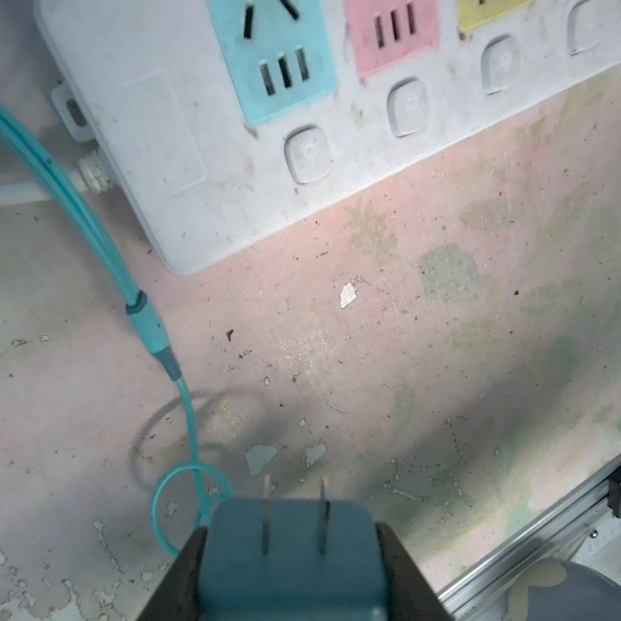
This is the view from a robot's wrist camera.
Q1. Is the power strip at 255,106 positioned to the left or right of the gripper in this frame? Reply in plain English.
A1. Left!

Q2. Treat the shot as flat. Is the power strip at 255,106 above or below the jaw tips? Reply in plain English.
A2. The power strip at 255,106 appears above the jaw tips in the shot.

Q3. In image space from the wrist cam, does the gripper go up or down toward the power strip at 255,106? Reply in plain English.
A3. Up from the camera's view.

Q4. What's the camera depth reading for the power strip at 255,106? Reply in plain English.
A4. The camera is 107 millimetres from the power strip at 255,106.

